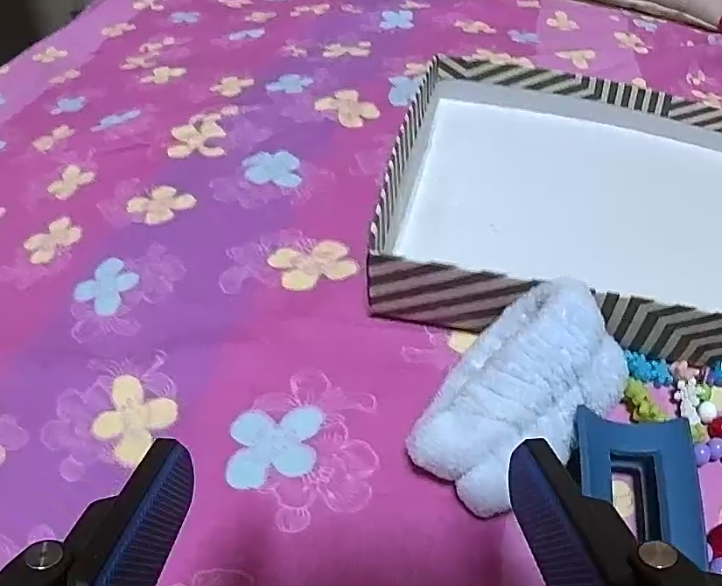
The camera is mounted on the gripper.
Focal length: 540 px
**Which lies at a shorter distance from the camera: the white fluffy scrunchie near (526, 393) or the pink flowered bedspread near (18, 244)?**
That's the white fluffy scrunchie.

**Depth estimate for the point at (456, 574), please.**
Close to 161 millimetres.

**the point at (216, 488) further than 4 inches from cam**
yes

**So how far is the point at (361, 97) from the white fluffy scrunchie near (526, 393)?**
Looks like 287 millimetres.

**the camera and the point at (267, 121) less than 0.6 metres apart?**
yes

